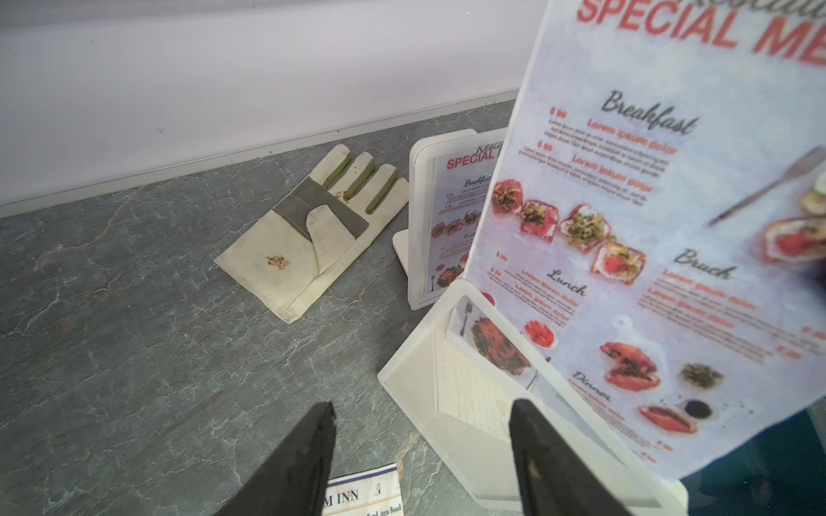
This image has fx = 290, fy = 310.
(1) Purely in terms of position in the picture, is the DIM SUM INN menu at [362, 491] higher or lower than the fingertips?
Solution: The DIM SUM INN menu at [362, 491] is lower in the picture.
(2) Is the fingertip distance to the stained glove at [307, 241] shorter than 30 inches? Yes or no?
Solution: Yes
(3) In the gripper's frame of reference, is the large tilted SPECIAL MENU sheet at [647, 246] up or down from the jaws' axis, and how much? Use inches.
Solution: The up/down offset of the large tilted SPECIAL MENU sheet at [647, 246] from the tool axis, in gripper coordinates, is 1.4 inches up.
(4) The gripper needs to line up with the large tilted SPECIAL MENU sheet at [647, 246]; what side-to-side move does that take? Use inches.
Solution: Laterally, the large tilted SPECIAL MENU sheet at [647, 246] lies away from the gripper tips by 3.8 inches right.
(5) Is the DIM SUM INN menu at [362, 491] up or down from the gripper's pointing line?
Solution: In the gripper's own frame, the vertical direction toward the DIM SUM INN menu at [362, 491] is down.
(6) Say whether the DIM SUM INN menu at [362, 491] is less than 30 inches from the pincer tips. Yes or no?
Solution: Yes
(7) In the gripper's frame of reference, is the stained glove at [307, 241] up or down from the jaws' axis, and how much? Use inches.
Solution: In gripper coordinates, the vertical correction needed to align with the stained glove at [307, 241] is 3.0 inches down.
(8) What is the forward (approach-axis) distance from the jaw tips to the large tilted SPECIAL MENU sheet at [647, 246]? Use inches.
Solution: The forward offset of the large tilted SPECIAL MENU sheet at [647, 246] from the gripper's fingertips along the gripper's pointing direction is 1.9 inches.
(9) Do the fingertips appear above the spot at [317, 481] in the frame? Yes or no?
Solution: Yes.
